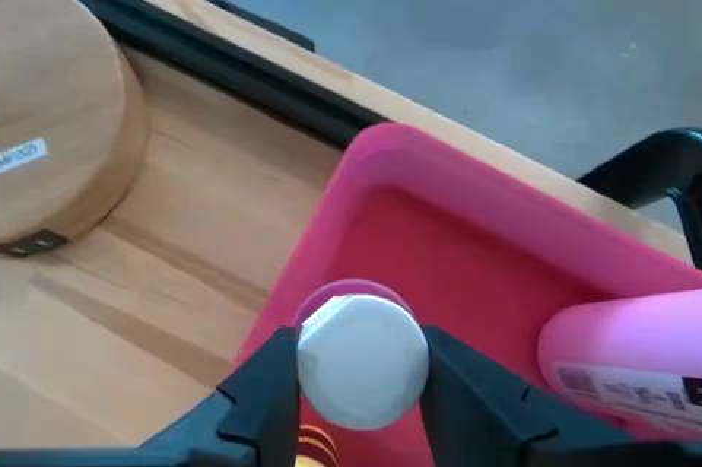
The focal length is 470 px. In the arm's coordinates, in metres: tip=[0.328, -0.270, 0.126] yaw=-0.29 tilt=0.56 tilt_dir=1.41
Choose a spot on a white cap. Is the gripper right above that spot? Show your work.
White cap: pixel (362, 350)
Where the gripper would land: (363, 342)
Error right in the image ≈ 0.000 m
Error up in the image ≈ -0.002 m
Image right, in the arm's axes = (cos(yaw), sin(yaw)) = (cos(-0.29), sin(-0.29)) = (0.958, -0.286)
Image up, in the arm's axes = (-sin(yaw), cos(yaw)) = (0.286, 0.958)
Move = error right × image right + error up × image up = 0.000 × (0.958, -0.286) + (-0.002) × (0.286, 0.958) = (-0.001, -0.002) m
New position = tip + move = (0.328, -0.270) + (-0.001, -0.002) = (0.327, -0.272) m
Length of the move = √((-0.001)² + (-0.002)²) = 0.002 m
Lined up (within 0.02 m)? 0.002 < 0.02, so yes
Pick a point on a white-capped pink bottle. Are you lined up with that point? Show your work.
White-capped pink bottle: pixel (661, 359)
Where the gripper would land: (363, 342)
Error right in the image ≈ 0.092 m
Error up in the image ≈ -0.004 m
Image right, in the arm's axes = (cos(yaw), sin(yaw)) = (cos(-0.29), sin(-0.29)) = (0.958, -0.286)
Image up, in the arm's axes = (-sin(yaw), cos(yaw)) = (0.286, 0.958)
Move = error right × image right + error up × image up = 0.092 × (0.958, -0.286) + (-0.004) × (0.286, 0.958) = (0.087, -0.030) m
New position = tip + move = (0.328, -0.270) + (0.087, -0.030) = (0.415, -0.300) m
Length of the move = √(0.087² + (-0.030)²) = 0.092 m
Lined up (within 0.02 m)? 0.092 ≥ 0.02, so no
